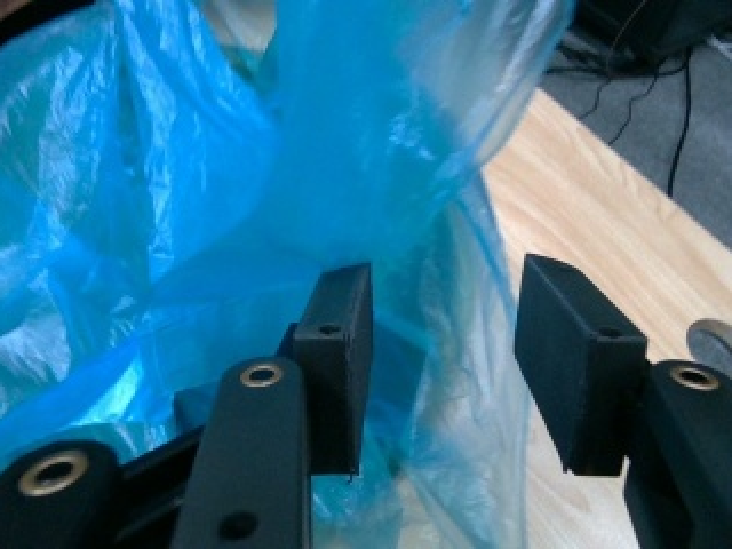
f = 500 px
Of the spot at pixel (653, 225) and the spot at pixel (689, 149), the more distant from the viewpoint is the spot at pixel (689, 149).
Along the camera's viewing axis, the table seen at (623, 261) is 398mm out.
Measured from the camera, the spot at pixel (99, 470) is 56mm away.
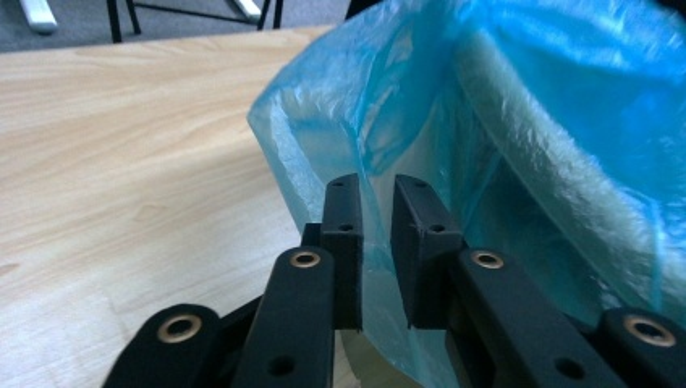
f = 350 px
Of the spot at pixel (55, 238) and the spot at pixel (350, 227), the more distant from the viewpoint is the spot at pixel (55, 238).
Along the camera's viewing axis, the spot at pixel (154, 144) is 278mm out.
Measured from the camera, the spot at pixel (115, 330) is 197mm away.
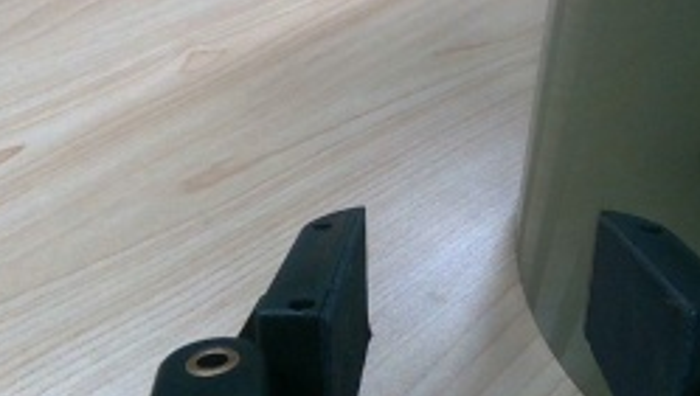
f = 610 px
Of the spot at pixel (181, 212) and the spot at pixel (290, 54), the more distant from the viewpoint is the spot at pixel (290, 54).
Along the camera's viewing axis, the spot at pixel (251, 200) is 214mm out.
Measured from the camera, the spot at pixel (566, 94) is 132mm away.
